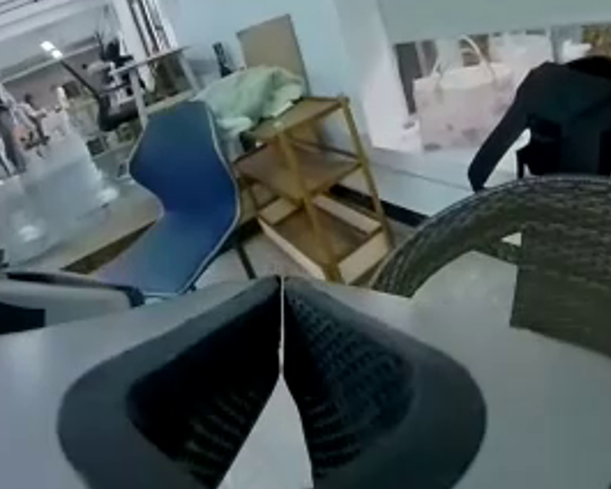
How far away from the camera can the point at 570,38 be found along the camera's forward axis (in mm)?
892

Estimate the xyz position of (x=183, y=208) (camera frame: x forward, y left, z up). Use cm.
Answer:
(121.4, 43.4, 11.2)

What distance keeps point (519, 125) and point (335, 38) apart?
0.781m

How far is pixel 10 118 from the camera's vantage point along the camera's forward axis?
3.388 meters

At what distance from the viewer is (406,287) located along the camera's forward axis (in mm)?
586

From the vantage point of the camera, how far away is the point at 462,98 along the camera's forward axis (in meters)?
0.935

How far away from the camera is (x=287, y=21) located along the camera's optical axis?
1.291 m

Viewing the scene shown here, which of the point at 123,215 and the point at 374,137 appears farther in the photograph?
the point at 123,215

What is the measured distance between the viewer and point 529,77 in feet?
2.219

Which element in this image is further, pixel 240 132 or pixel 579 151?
pixel 240 132

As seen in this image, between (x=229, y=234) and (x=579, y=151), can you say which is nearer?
(x=579, y=151)

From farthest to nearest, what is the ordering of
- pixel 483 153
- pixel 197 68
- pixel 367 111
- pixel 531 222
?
pixel 197 68, pixel 367 111, pixel 483 153, pixel 531 222

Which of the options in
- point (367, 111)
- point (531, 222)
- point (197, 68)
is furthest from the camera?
point (197, 68)

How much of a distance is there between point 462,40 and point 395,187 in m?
0.639

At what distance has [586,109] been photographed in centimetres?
55.6

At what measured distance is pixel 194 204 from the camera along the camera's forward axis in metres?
1.182

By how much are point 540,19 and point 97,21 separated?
7013 mm

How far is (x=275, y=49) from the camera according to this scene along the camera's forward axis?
58.58 inches

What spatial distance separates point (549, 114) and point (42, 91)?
6.996 m

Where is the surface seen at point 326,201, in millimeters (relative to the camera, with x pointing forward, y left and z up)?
(1602, -95, 190)

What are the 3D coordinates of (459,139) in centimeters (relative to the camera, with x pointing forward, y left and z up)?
(104.5, -50.5, 31.2)

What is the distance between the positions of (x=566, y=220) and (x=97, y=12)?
7306mm

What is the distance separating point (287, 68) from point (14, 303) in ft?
5.260
